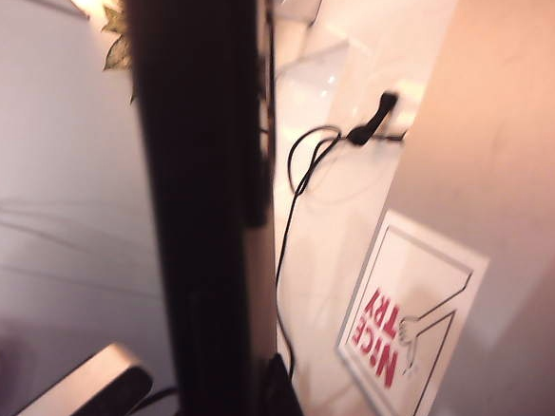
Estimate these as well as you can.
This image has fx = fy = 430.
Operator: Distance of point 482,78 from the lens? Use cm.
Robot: 20.6
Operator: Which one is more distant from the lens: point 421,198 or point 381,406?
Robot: point 421,198
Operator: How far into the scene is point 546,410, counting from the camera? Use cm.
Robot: 13.3
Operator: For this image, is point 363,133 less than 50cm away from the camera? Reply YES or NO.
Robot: YES
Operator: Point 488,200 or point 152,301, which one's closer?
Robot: point 488,200
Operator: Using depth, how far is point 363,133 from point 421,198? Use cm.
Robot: 13.9
